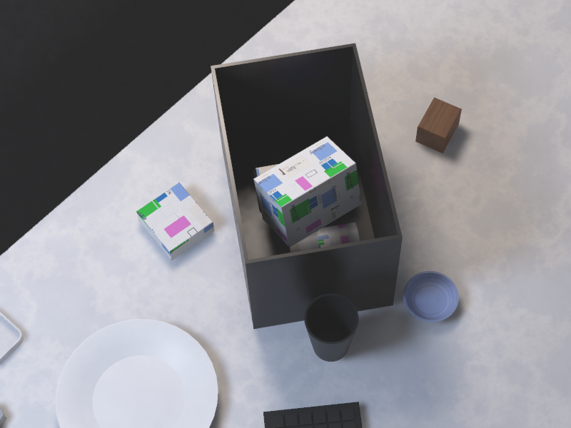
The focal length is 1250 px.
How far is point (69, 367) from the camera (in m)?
1.707
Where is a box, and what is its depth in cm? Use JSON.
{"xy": [175, 221], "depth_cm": 179.4}
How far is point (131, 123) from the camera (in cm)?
225.9
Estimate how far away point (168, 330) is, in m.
1.729
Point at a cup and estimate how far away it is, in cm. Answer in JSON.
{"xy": [331, 325], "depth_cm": 173.4}
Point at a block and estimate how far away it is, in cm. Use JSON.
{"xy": [438, 125], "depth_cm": 184.0}
